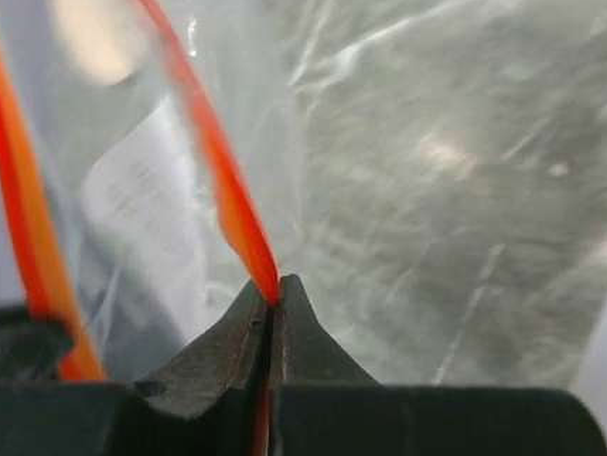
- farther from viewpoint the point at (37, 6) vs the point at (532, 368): The point at (37, 6).
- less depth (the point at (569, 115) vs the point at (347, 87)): The point at (569, 115).
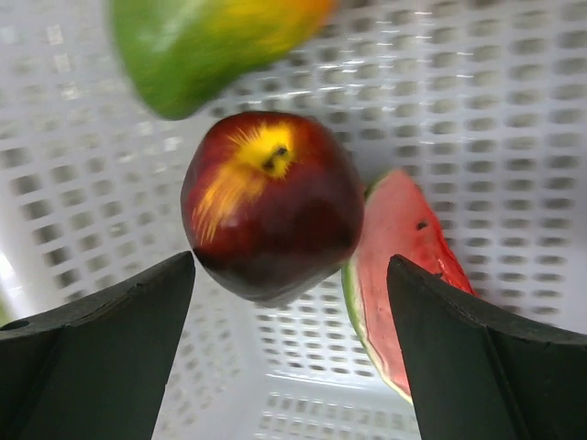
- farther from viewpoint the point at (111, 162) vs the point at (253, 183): The point at (111, 162).
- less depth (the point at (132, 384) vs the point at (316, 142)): The point at (132, 384).
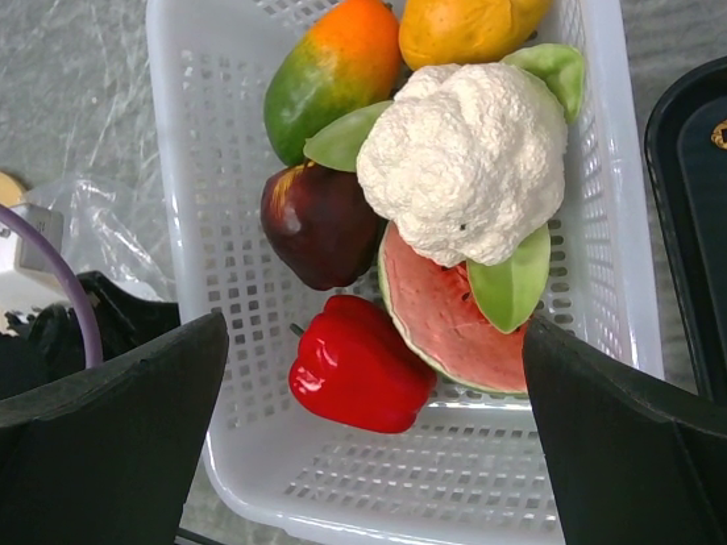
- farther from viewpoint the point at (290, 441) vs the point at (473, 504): The point at (290, 441).
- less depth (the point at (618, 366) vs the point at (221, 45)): The point at (618, 366).
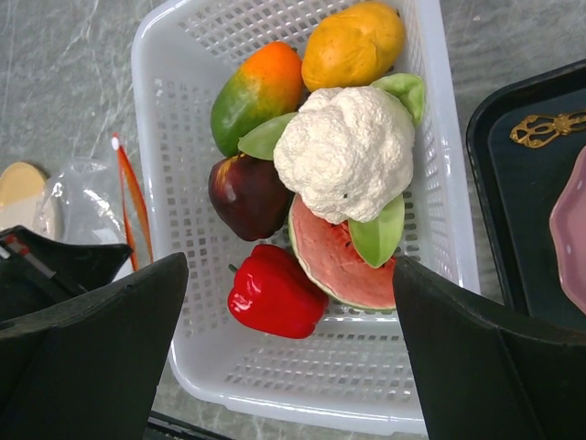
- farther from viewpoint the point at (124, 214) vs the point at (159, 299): The point at (124, 214).
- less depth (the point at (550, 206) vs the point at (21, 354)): The point at (21, 354).
